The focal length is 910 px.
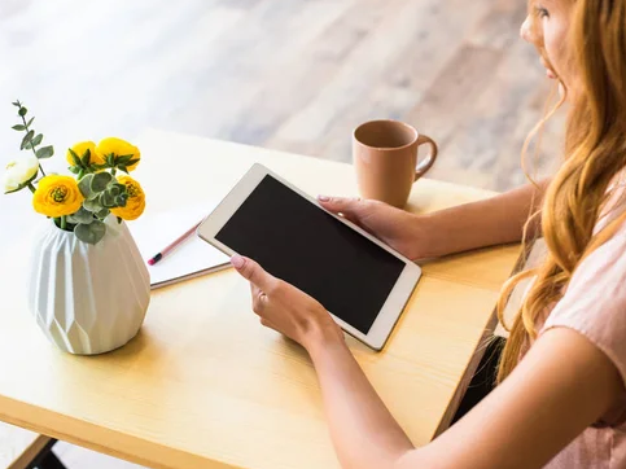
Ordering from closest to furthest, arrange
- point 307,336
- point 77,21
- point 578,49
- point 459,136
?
point 578,49, point 307,336, point 459,136, point 77,21

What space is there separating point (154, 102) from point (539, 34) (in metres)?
2.04

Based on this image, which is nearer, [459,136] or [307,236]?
[307,236]

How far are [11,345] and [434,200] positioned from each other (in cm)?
57

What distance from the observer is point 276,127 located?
2643 mm

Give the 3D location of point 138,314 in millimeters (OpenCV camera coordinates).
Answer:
(-190, 86, 986)

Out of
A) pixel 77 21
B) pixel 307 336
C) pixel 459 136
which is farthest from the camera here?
pixel 77 21

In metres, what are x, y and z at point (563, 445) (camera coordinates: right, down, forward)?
(0.20, 0.17, 0.74)

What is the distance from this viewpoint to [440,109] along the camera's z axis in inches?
105

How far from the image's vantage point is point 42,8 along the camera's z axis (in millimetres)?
3341

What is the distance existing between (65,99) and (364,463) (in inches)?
88.8

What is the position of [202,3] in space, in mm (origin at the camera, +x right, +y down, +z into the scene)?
(-407, -855, 3360)

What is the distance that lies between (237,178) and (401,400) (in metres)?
0.48

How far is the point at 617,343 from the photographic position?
717 mm

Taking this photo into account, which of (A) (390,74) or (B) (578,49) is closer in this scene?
(B) (578,49)

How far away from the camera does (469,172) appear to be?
2.41 m

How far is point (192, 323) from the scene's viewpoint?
1030mm

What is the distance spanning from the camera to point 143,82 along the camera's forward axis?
290 centimetres

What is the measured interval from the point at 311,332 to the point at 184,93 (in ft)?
6.56

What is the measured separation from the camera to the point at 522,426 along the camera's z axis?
2.41 feet

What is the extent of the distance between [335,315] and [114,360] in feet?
0.80

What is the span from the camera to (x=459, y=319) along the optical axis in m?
1.02

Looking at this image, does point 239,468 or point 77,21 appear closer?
point 239,468
